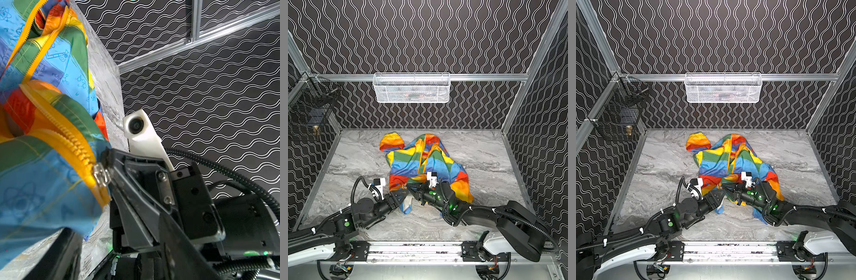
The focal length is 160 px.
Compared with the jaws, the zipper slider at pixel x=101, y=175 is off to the left.
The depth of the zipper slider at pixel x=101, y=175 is 4 inches.
